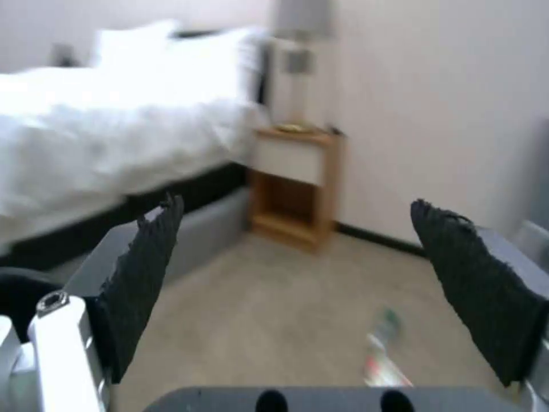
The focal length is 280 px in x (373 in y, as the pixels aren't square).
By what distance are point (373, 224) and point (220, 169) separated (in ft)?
2.856

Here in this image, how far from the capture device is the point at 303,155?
132.9cm

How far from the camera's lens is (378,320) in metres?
1.018

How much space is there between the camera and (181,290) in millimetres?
1074

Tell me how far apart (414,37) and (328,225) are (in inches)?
31.76

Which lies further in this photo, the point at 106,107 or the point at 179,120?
the point at 179,120

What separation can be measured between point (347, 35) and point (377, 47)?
16.4 centimetres

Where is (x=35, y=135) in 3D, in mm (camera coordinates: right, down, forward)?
(-567, -126, 650)

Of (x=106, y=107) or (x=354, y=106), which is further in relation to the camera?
(x=354, y=106)

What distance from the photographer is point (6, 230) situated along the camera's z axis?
2.075 feet

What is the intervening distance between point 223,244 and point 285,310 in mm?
453

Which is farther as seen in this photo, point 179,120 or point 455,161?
point 455,161

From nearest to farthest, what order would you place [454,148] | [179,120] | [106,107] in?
[106,107] < [179,120] < [454,148]

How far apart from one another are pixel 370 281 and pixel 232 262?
628 mm

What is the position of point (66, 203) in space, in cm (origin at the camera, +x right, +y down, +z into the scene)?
(-56.3, -0.5, 74.0)

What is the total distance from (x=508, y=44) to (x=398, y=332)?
1.023m

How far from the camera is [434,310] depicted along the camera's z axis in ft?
3.589

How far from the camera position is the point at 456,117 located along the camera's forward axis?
1287mm

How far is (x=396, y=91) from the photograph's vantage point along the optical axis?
1.396 meters

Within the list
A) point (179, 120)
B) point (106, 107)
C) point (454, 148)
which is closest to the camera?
point (106, 107)

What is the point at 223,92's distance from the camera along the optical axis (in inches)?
48.01

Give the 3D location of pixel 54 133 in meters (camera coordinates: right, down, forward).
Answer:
(-0.549, -0.135, 0.683)

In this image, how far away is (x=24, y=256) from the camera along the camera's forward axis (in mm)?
709
